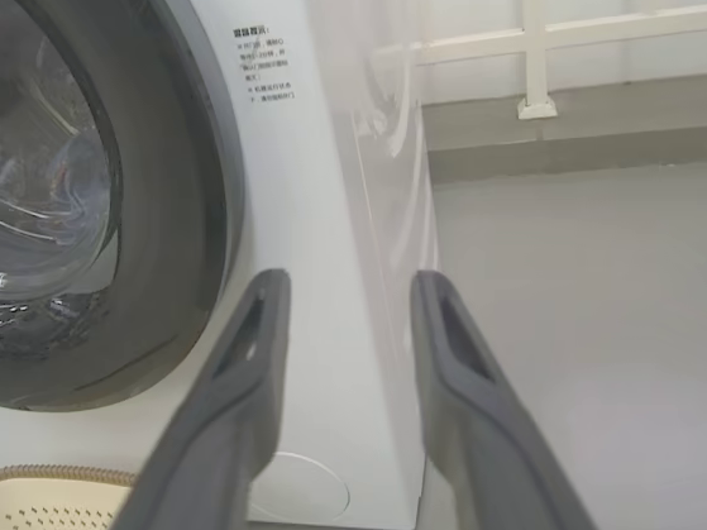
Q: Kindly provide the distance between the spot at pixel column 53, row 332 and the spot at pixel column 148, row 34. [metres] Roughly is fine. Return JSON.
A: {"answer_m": 0.26}
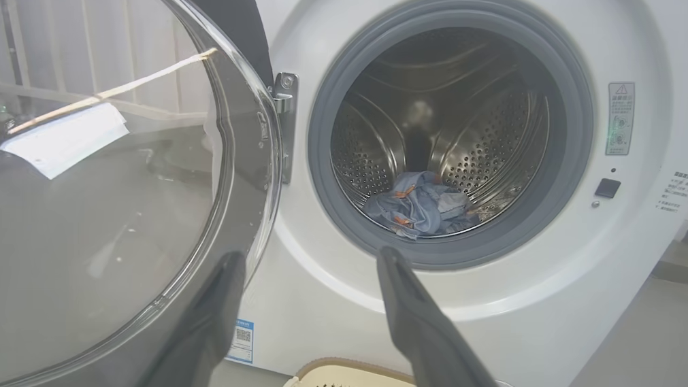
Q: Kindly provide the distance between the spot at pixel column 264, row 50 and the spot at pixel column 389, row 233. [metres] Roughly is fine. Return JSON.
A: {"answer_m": 0.31}
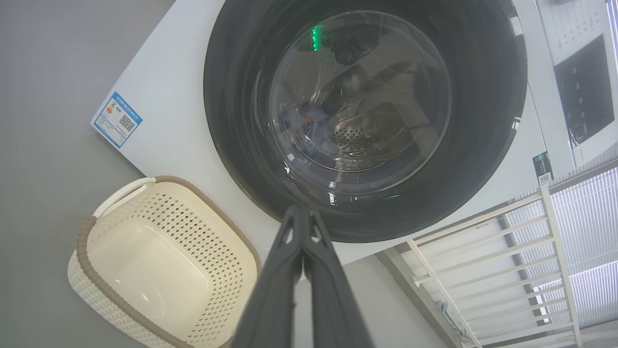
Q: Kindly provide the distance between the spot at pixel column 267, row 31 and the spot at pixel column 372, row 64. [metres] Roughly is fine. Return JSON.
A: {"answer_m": 0.16}
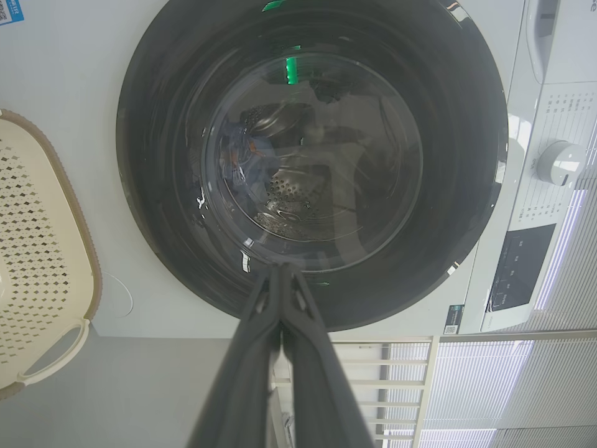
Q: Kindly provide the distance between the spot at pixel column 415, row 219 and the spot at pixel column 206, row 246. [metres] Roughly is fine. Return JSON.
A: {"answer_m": 0.29}
